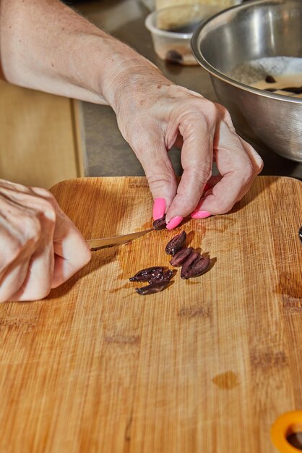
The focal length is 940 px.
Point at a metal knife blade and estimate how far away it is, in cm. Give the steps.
Pixel: (115, 240)
Endpoints: (89, 246), (153, 230)
Size in the image = sqrt((153 - 89)^2 + (246 - 230)^2) = 66 px
True size ≈ 4.5 cm
Depth = focal length * true size / size in the image = 940 * 4.5 / 66 = 64.1 cm
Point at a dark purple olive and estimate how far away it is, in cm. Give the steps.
Pixel: (152, 287)
Endpoints: (137, 292), (169, 282)
Size in the image = sqrt((169 - 137)^2 + (292 - 282)^2) = 34 px
True size ≈ 2.1 cm
Depth = focal length * true size / size in the image = 940 * 2.1 / 34 = 58.1 cm
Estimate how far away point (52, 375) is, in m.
0.538
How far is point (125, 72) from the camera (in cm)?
68.9
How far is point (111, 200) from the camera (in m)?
0.678
